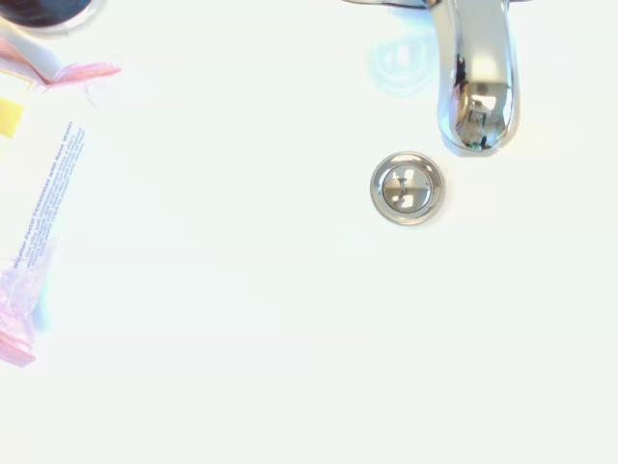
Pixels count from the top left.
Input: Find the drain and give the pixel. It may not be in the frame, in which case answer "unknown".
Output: [408, 187]
